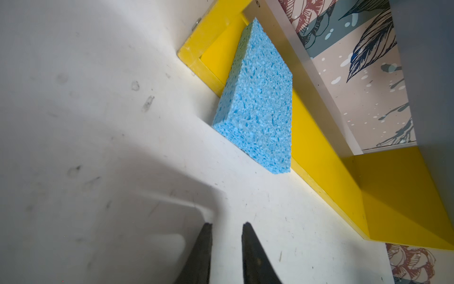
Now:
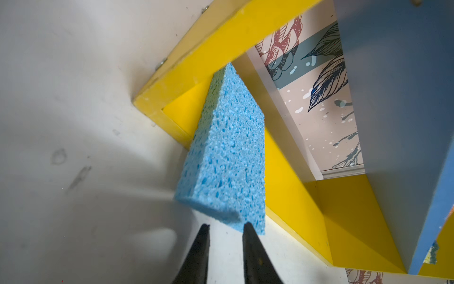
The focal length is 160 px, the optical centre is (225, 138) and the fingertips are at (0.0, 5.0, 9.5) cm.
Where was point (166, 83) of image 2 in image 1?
[203, 29]
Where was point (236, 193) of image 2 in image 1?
[263, 129]
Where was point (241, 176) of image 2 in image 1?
[267, 119]
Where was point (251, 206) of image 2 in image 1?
[276, 145]
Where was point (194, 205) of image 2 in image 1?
[228, 127]
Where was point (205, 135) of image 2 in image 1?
[235, 79]
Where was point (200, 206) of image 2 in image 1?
[232, 128]
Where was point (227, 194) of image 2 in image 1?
[255, 128]
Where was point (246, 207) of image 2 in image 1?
[273, 144]
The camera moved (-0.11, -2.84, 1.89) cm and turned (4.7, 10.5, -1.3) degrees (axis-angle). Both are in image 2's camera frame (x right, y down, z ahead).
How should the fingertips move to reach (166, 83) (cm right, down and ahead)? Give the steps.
In image 1: (203, 29)
Lens distortion: small, but non-square pixels can throw off triangulation
Estimated depth: about 7.6 cm
Right of the camera = (x - centre x) * depth / focal length = (166 - 225) * 7.6 / 160 = -2.8 cm
Down from the camera = (y - centre y) * depth / focal length = (83 - 138) * 7.6 / 160 = -2.6 cm
Offset = (right, down, depth) - fingertips = (-2.8, -2.6, 7.6) - (0.0, 5.0, 9.5) = (-2.8, -7.6, -1.9) cm
Between the fingers? no
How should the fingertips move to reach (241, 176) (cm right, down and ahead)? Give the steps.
In image 1: (267, 119)
Lens distortion: small, but non-square pixels can throw off triangulation
Estimated depth: about 11.3 cm
Right of the camera: about 1.1 cm
Down from the camera: about 2.5 cm
Offset = (right, down, depth) - fingertips = (1.1, 2.5, 11.3) - (0.0, 5.0, 9.5) = (1.1, -2.5, 1.8) cm
Between the fingers? no
